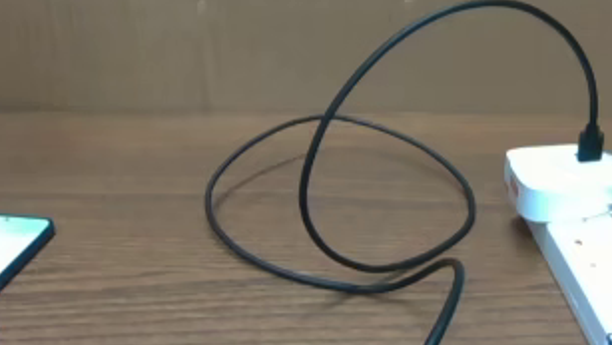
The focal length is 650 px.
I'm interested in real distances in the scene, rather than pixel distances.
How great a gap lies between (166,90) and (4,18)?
0.564 ft

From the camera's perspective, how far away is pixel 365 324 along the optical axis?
0.367 m

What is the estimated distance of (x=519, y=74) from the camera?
0.595 meters

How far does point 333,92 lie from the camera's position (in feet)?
2.058

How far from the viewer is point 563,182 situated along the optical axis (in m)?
0.396

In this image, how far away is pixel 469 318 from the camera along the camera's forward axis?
36.7 centimetres

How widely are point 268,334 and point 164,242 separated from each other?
122mm

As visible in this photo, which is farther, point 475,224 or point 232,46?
point 232,46

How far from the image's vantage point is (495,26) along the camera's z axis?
0.576m

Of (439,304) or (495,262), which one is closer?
(439,304)

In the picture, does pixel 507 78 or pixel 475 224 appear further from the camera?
pixel 507 78

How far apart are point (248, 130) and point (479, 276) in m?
0.281

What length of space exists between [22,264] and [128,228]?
7.3cm

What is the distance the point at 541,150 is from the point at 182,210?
261 mm

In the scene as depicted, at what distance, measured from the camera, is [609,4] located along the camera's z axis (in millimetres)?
554

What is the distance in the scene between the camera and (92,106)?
66.8 cm

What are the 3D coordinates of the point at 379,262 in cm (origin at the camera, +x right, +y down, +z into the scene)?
(4.7, 5.7, 41.7)

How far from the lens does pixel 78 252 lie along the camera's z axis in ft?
1.458

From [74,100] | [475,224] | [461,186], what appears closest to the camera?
[475,224]

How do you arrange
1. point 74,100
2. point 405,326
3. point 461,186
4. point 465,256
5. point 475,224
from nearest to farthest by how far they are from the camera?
1. point 405,326
2. point 465,256
3. point 475,224
4. point 461,186
5. point 74,100

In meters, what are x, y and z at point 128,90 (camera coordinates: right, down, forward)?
(-0.179, -0.083, 0.654)

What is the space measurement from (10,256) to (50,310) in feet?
0.205

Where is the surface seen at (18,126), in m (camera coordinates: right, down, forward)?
(-0.283, -0.046, 0.642)
